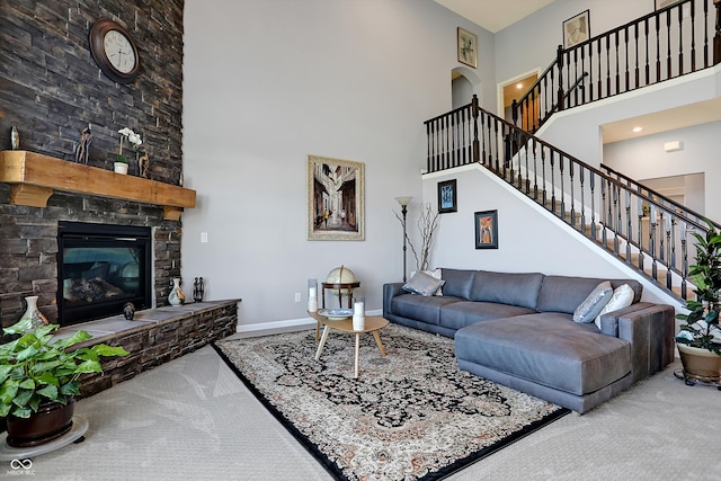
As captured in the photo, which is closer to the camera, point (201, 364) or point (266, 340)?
point (201, 364)

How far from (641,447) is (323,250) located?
4.14 metres

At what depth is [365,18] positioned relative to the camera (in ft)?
19.7

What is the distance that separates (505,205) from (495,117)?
131 centimetres

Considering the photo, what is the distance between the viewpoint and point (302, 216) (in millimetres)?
5312

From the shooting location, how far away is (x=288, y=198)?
205 inches

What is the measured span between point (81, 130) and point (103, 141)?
0.71 feet

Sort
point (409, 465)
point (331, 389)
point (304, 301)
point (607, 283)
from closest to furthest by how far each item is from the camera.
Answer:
point (409, 465) < point (331, 389) < point (607, 283) < point (304, 301)

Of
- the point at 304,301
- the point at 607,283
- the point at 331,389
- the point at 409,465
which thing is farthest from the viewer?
the point at 304,301

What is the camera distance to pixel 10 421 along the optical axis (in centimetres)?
200

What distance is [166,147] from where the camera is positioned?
420 centimetres

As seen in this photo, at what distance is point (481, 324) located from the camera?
321 centimetres

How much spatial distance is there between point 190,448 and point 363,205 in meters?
4.29

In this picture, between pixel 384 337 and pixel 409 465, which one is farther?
pixel 384 337

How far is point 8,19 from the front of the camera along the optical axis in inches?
106

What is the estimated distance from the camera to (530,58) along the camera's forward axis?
7379mm

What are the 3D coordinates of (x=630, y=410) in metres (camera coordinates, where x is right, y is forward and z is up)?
(1.77, 2.48, -1.11)

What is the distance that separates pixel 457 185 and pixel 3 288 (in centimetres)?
530

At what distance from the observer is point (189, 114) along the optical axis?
450 cm

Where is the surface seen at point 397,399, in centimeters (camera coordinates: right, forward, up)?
(26, 267, -112)

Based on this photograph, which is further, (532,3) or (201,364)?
(532,3)

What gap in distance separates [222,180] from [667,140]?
6429 mm

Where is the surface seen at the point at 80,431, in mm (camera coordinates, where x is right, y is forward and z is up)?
(-1579, 2135, -1080)
